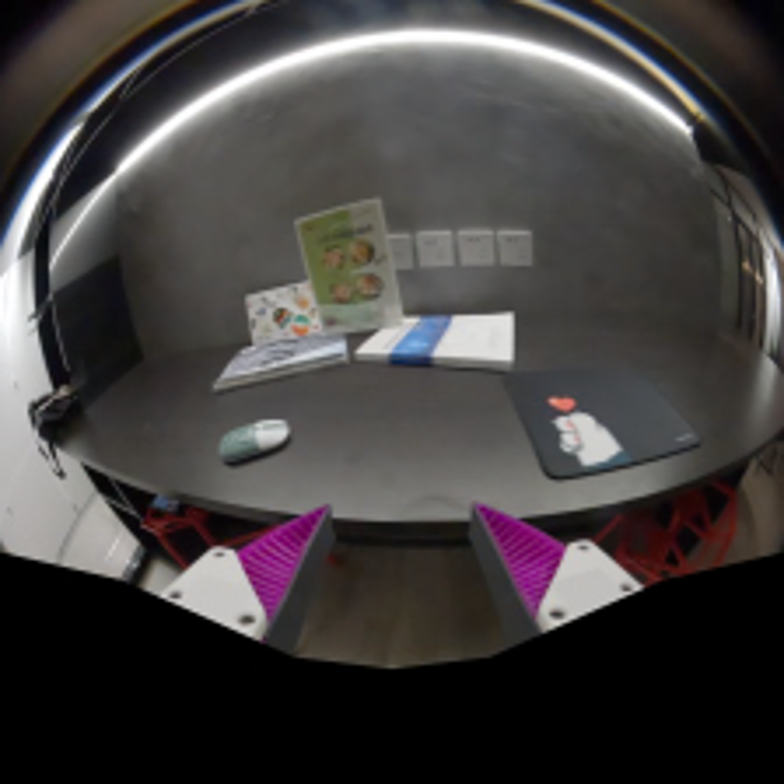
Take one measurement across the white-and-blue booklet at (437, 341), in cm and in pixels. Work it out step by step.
Physical span ≈ 29.4 cm
Opposite edges: (369, 341), (512, 341)
Apparent span = 512 - 369 = 143 px
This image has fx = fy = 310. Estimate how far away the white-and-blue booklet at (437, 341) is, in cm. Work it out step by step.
Depth = focal length · physical span / apparent span = 310 · 29.4 / 143 = 63.7 cm
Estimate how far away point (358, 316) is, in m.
0.730
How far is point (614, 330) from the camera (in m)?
0.636
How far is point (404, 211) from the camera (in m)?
0.657
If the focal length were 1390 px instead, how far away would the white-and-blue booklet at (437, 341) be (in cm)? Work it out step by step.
Depth = focal length · physical span / apparent span = 1390 · 29.4 / 143 = 285.8 cm
